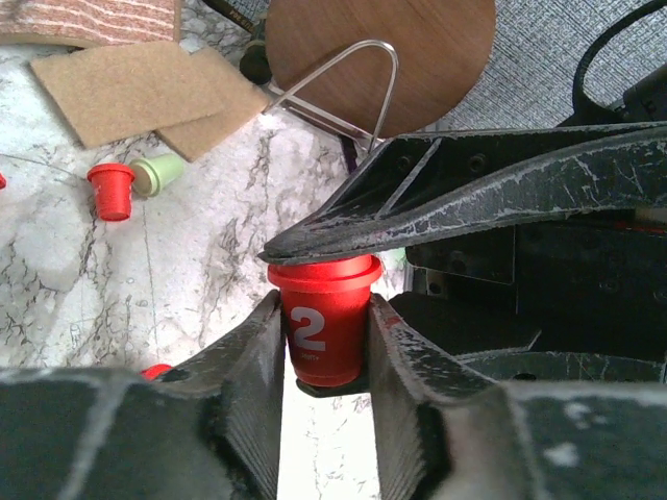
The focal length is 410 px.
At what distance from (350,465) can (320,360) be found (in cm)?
28.1

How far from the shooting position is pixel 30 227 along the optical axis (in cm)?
31.6

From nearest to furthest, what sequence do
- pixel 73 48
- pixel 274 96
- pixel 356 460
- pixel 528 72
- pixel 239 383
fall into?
1. pixel 239 383
2. pixel 356 460
3. pixel 73 48
4. pixel 274 96
5. pixel 528 72

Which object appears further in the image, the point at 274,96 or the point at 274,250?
the point at 274,96

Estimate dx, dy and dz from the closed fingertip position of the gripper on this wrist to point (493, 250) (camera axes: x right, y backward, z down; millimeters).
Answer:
(71, -14, -18)

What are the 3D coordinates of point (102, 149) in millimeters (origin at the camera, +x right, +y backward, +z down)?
(-213, -374, -94)

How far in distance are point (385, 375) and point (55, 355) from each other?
0.301m

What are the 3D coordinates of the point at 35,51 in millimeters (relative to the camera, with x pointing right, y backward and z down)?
(-282, -383, -189)

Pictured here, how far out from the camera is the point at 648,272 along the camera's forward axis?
0.132m

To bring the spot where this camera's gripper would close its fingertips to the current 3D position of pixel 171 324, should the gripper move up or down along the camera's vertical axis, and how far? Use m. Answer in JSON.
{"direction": "down", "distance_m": 0.043}

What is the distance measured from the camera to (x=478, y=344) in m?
0.147

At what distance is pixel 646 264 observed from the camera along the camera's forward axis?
0.431ft

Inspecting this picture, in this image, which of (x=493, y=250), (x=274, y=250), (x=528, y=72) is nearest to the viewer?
(x=274, y=250)

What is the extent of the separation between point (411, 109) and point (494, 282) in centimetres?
37.7

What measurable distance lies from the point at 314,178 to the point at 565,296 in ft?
1.244

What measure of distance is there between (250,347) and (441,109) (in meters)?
0.474

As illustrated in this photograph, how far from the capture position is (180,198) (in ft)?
1.293

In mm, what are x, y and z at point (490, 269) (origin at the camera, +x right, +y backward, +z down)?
(65, -167, 7)

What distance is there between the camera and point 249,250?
407 mm

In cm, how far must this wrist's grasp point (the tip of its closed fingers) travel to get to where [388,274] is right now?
34.6

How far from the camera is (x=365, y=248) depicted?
4.79 inches

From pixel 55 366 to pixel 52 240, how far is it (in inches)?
3.93

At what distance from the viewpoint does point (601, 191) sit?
117 millimetres

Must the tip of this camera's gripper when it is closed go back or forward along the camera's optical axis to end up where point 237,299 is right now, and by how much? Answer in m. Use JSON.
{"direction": "forward", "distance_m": 0.228}

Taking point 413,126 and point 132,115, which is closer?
point 132,115

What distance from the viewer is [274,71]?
0.473 m
